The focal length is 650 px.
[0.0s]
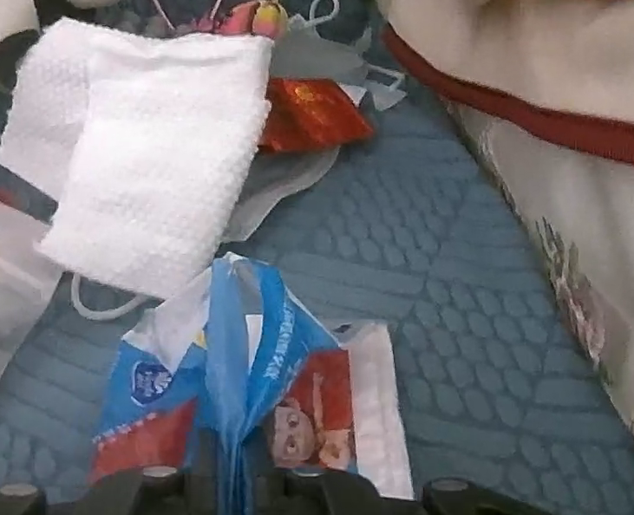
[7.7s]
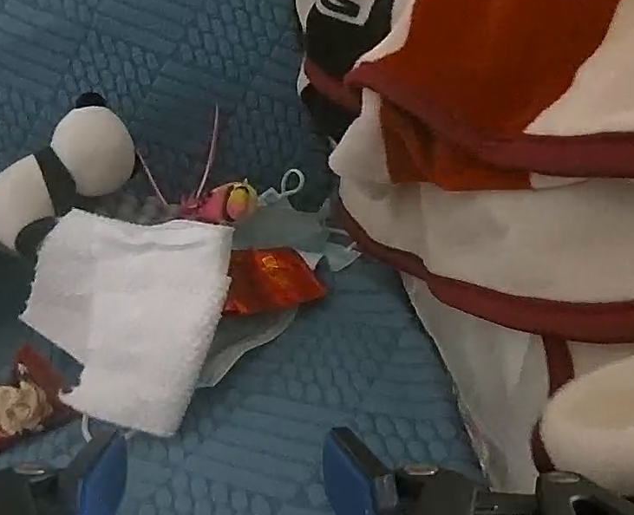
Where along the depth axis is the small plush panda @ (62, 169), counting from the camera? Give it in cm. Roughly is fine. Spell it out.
thirty-six centimetres
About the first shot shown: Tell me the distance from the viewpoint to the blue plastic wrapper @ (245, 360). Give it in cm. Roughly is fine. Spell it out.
fourteen centimetres
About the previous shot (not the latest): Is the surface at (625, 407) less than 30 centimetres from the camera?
yes
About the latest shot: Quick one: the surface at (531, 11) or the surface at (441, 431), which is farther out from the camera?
the surface at (441, 431)
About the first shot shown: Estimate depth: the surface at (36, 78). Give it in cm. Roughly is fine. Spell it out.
twenty-six centimetres
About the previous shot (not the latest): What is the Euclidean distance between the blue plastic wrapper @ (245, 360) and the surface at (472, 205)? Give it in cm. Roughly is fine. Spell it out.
eighteen centimetres
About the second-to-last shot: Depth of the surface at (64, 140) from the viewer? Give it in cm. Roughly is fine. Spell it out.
twenty-seven centimetres
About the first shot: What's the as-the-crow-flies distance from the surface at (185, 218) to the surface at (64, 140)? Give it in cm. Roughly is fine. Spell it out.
seven centimetres
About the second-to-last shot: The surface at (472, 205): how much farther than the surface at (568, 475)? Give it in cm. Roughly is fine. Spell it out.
nine centimetres
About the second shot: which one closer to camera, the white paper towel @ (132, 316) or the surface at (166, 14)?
the white paper towel @ (132, 316)
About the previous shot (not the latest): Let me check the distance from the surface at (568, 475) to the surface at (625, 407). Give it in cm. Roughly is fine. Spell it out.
three centimetres
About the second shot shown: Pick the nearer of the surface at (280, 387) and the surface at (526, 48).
the surface at (526, 48)
